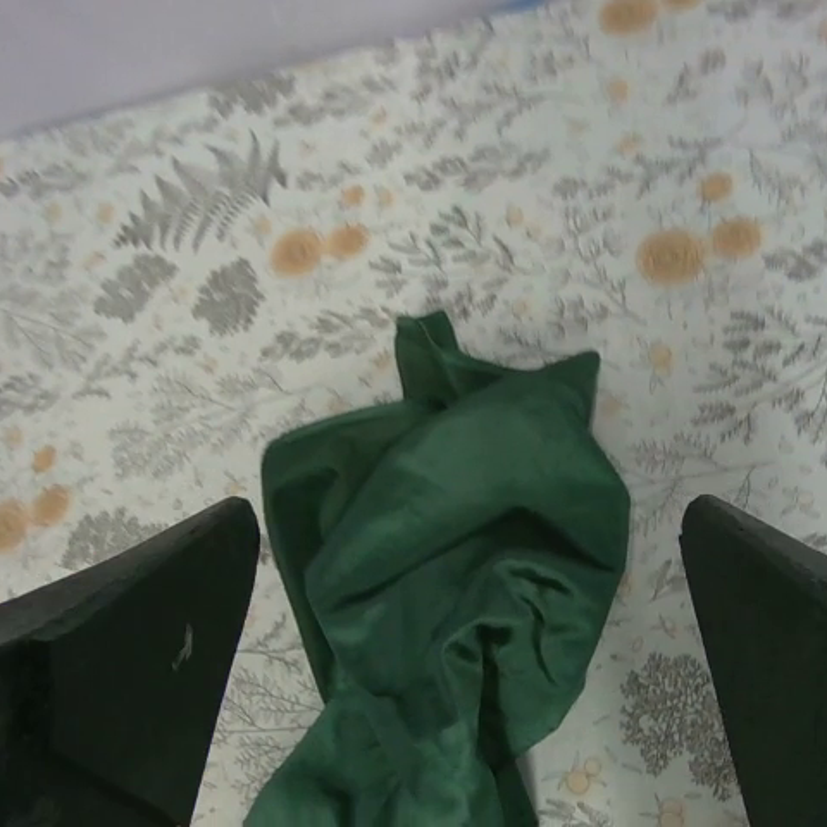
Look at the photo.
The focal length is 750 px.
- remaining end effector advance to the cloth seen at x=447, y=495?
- 0.150 meters
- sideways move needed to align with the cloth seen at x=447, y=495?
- 0.013 meters left
